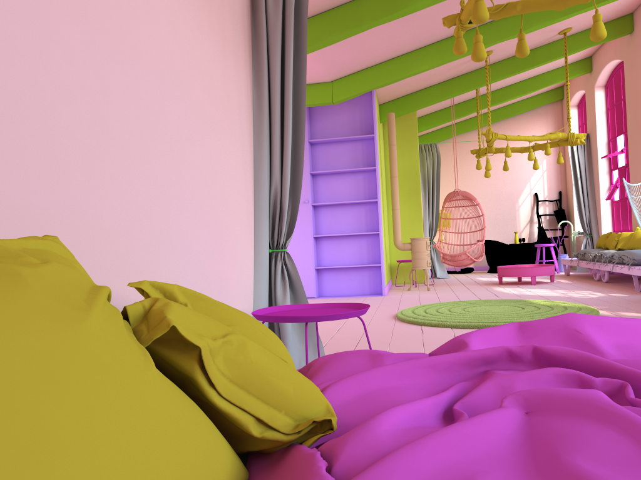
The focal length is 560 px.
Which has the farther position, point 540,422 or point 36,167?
point 36,167

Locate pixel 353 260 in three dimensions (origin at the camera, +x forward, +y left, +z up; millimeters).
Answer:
(8319, -492, -209)

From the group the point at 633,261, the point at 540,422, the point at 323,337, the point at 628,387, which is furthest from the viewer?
the point at 633,261

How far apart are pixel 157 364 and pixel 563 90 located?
13.4 m

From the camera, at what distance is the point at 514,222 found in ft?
42.4

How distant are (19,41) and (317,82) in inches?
242

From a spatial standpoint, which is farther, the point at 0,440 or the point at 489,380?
the point at 489,380

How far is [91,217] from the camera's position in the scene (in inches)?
67.7

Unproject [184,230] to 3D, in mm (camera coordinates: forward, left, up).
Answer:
(2414, 592, 67)

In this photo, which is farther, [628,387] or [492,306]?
[492,306]

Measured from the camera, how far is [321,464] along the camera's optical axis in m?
0.97

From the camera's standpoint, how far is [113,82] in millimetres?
1895

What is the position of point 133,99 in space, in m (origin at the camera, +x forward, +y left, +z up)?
(2.02, 0.68, 0.53)

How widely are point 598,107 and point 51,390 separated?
11.6 metres

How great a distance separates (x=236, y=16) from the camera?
10.9ft

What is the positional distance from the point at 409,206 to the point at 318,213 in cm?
239

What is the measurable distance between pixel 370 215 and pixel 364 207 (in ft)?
0.53

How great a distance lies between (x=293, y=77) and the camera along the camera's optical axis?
368 centimetres

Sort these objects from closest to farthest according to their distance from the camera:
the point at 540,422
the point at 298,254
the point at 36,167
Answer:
the point at 540,422
the point at 36,167
the point at 298,254

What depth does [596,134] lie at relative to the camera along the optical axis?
414 inches

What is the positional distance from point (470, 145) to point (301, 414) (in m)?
12.7

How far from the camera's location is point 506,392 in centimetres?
132

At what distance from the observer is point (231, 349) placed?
119cm
